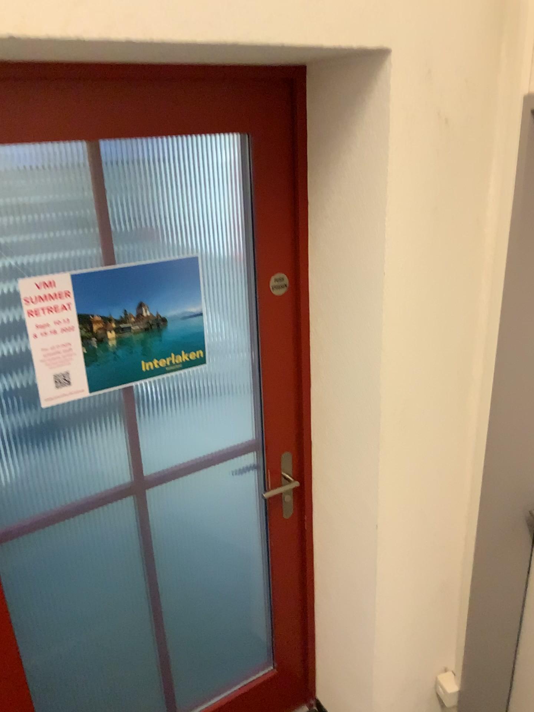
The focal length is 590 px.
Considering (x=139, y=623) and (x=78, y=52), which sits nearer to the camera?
(x=78, y=52)

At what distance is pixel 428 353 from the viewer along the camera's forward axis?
1492 millimetres

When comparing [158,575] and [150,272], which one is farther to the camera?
[158,575]

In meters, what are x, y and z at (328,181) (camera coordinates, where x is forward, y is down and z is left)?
(1.42, -0.40, -0.15)

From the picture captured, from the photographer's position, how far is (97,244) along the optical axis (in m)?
1.36

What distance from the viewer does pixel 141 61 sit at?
1.04m

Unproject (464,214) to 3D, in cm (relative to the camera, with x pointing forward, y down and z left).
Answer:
(141, -32, -47)

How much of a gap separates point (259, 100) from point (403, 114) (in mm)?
361

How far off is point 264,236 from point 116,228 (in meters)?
0.94

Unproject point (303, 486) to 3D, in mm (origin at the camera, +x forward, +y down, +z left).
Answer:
(1840, 430, -116)

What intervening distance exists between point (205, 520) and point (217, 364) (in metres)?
0.46

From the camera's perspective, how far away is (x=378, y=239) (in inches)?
52.2

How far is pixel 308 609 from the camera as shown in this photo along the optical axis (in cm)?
202

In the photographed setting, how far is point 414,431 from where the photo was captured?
155 centimetres

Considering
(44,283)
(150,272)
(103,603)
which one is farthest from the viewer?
(103,603)

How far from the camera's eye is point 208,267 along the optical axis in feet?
6.17

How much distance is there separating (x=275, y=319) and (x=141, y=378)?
0.39 metres

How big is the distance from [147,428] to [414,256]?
71.2 inches

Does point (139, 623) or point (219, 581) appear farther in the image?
point (219, 581)

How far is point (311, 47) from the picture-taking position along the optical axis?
1.06 meters

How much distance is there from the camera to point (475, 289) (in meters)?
1.50

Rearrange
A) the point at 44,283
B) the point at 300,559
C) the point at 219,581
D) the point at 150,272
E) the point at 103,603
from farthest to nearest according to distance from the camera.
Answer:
the point at 300,559 → the point at 219,581 → the point at 103,603 → the point at 150,272 → the point at 44,283

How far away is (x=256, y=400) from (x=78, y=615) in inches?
28.9
